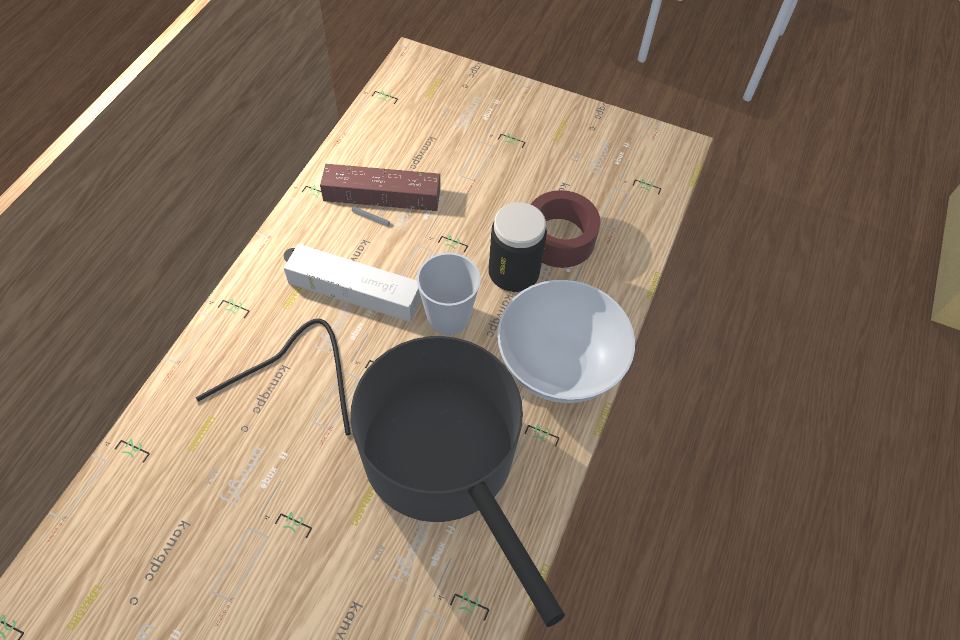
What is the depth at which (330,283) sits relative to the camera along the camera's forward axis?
108.7cm

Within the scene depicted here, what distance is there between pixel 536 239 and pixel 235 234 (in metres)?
0.683

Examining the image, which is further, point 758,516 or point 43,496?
point 758,516

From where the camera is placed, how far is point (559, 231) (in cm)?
119.6

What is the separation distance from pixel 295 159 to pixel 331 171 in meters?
0.422

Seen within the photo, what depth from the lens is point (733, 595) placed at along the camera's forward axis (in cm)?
177.8

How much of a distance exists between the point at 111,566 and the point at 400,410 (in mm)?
385

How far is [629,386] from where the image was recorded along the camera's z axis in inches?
80.48

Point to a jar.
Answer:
(517, 246)

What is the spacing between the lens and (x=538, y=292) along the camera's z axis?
107.3 cm

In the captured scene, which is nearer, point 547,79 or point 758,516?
point 758,516

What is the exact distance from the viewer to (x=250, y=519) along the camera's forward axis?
95.1cm

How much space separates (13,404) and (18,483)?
0.145 m

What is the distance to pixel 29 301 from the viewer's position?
3.383 feet

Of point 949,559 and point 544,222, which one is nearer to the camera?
point 544,222

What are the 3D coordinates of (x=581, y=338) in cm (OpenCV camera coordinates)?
(14.2, 2.6, 109.2)

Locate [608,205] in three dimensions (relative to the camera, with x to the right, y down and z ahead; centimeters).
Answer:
(20.1, -17.9, 122.6)

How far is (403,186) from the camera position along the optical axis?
3.876ft
